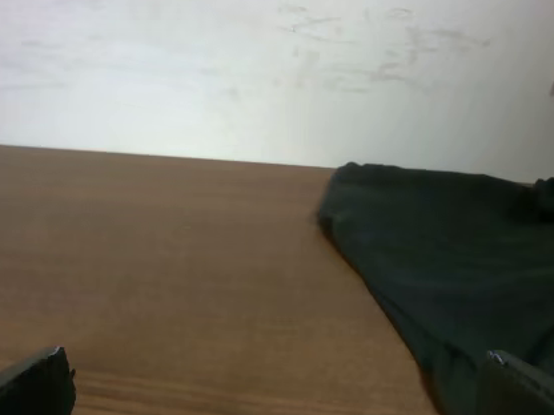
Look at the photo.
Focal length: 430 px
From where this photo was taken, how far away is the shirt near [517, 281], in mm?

About 385 mm.

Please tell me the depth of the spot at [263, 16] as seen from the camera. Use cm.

About 53.4 cm.

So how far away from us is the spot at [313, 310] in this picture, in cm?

About 35.9 cm.

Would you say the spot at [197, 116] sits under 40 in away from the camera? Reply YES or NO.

YES.

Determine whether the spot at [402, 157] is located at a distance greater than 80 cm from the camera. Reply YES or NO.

NO.

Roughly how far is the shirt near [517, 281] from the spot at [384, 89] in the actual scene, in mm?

About 297 mm.

